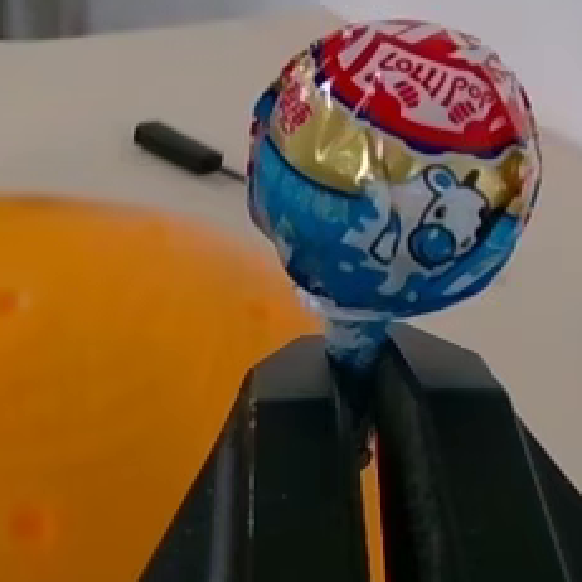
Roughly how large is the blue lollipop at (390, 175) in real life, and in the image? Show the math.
True size ≈ 2.6 cm
Opposite edges: (297, 53), (478, 292)
Apparent size = √((478 − 297)² + (292 − 53)²) = 300 px
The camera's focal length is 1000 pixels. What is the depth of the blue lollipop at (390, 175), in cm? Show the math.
Distance = focal length × true size ÷ apparent size = 1000 × 2.6 ÷ 300 = 8.7 cm
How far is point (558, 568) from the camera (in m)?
0.065
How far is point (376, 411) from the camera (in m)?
0.088
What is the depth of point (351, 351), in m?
0.092
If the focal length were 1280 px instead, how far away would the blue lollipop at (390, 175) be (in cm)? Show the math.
Distance = focal length × true size ÷ apparent size = 1280 × 2.6 ÷ 300 = 11.1 cm
